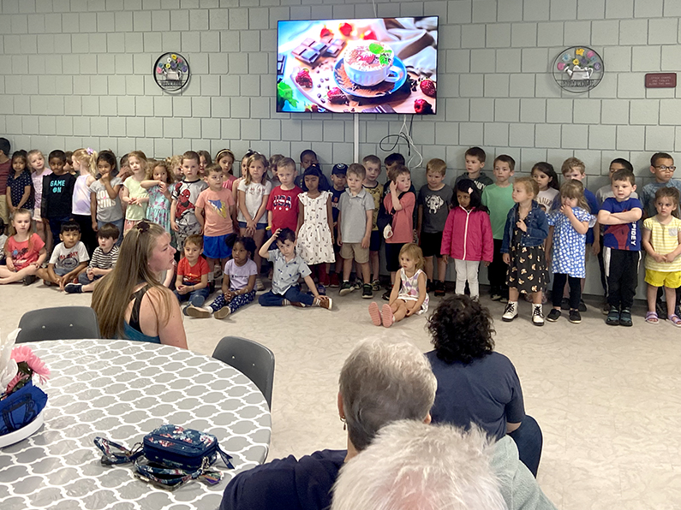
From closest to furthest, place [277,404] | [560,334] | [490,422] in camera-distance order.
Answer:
1. [490,422]
2. [277,404]
3. [560,334]

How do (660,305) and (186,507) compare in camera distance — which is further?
(660,305)

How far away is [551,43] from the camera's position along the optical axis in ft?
22.3

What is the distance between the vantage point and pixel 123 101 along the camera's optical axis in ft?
27.5

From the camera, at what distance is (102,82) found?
8.44 metres

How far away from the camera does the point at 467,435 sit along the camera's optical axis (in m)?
1.26

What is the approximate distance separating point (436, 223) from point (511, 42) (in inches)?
69.0

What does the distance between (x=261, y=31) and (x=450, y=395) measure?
5715mm

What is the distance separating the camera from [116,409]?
262 cm

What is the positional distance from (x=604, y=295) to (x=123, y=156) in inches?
201

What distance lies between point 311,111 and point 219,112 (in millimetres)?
1078

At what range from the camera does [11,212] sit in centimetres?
871

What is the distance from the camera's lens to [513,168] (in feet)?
22.7

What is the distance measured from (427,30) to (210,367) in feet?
16.0

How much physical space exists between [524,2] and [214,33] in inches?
121

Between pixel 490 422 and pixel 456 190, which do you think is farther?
pixel 456 190

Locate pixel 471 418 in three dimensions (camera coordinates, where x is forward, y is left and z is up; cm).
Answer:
(279, -47, -59)

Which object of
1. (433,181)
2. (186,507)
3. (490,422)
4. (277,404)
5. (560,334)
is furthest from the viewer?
(433,181)

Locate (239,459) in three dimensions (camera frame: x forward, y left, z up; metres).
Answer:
(2.28, 0.29, -0.60)

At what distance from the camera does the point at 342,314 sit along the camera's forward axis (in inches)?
256

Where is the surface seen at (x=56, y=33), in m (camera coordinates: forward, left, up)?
(8.56, 3.06, 2.39)

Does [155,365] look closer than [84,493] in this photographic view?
No

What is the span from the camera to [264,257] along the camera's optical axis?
24.9 ft
